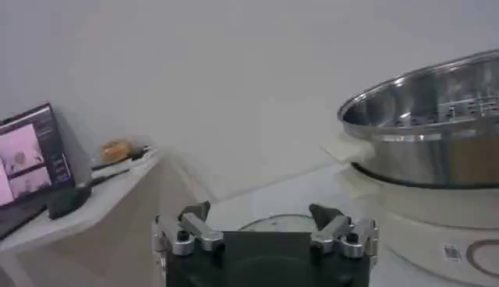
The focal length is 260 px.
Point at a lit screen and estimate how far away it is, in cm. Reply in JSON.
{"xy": [27, 161], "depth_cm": 74.5}
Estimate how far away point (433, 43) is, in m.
0.632
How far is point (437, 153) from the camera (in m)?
0.260
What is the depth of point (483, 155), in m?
0.239
